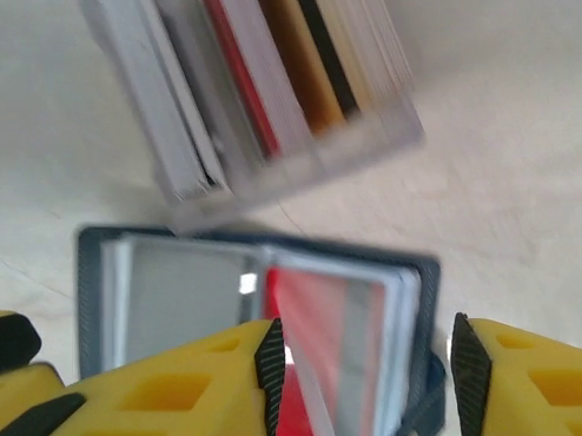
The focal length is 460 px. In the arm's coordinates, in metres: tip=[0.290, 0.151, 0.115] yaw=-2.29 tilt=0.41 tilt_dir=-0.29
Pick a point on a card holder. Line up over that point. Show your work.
Card holder: at (92, 292)
Where the gripper would land: (411, 229)
Error right in the picture ≈ -0.160 m
Error up in the picture ≈ -0.037 m
Picture right, in the arm's axes = (cos(yaw), sin(yaw)) = (cos(-2.29), sin(-2.29)) = (-0.659, -0.752)
Picture up, in the arm's axes = (-sin(yaw), cos(yaw)) = (0.752, -0.659)
Move = error right × picture right + error up × picture up = -0.160 × (-0.659, -0.752) + (-0.037) × (0.752, -0.659) = (0.078, 0.145) m
New position = tip + move = (0.290, 0.151) + (0.078, 0.145) = (0.368, 0.296) m
Length of the move = √(0.078² + 0.145²) = 0.165 m
Already lined up (within 0.02 m)? 0.165 ≥ 0.02, so no
